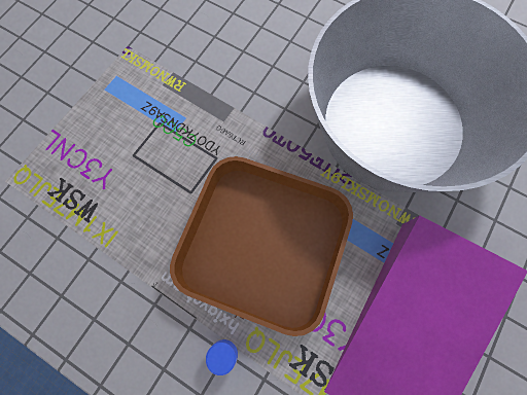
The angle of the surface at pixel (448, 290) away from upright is 77°.
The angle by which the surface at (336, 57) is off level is 73°.
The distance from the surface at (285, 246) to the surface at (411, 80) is 23.3 centimeters.
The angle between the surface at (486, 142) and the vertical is 17°.
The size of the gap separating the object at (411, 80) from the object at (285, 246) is 2.2 centimeters.
